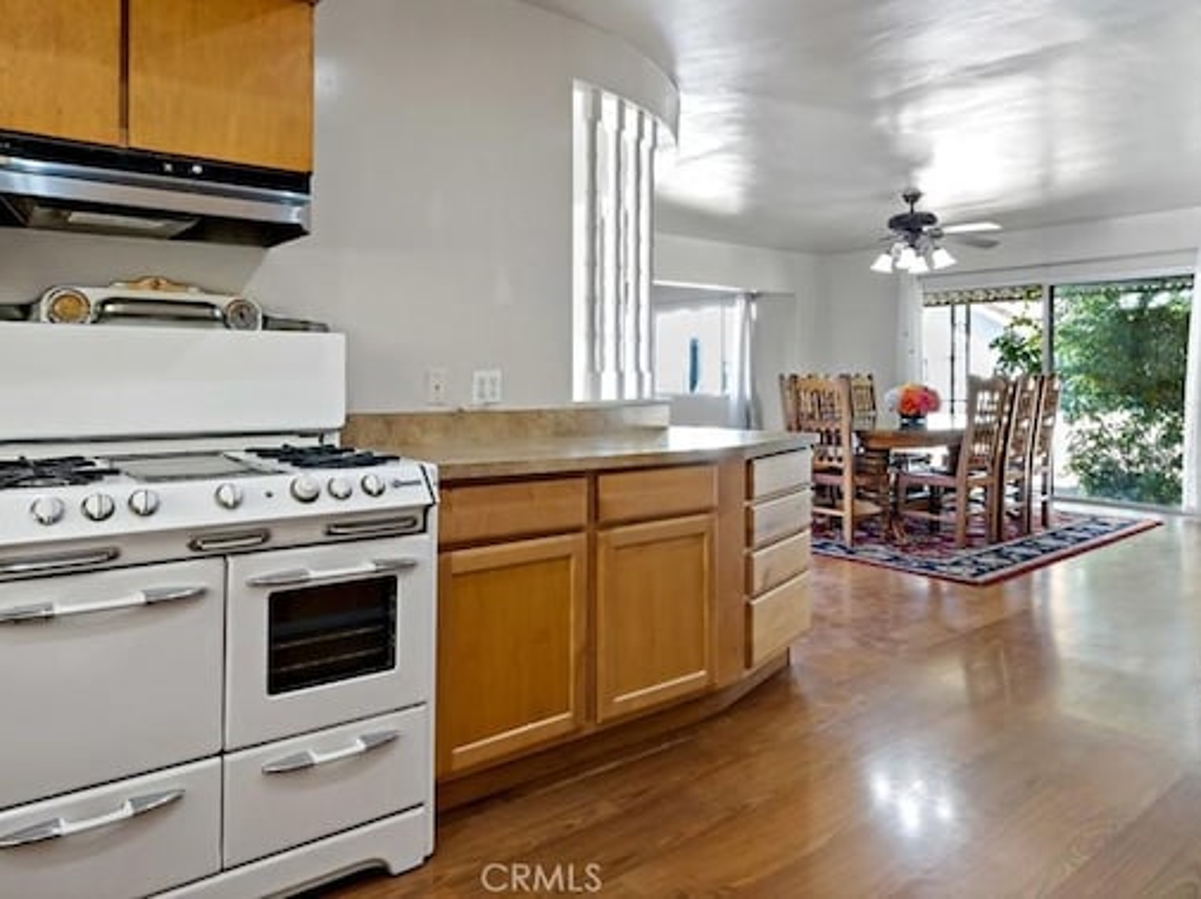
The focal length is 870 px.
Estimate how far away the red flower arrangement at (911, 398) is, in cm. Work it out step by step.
Opposite edges: (888, 399), (941, 399)
True size ≈ 34.3 cm
Apparent size = 941 - 888 = 53 px
Distance = focal length × true size / apparent size = 870 × 34.3 / 53 = 563.0 cm
